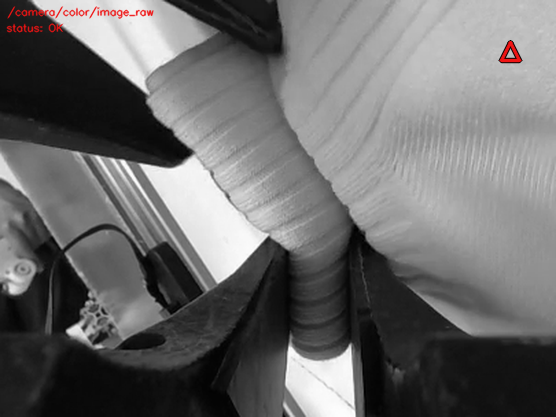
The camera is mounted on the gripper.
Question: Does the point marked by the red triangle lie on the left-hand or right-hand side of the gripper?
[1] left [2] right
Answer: 2

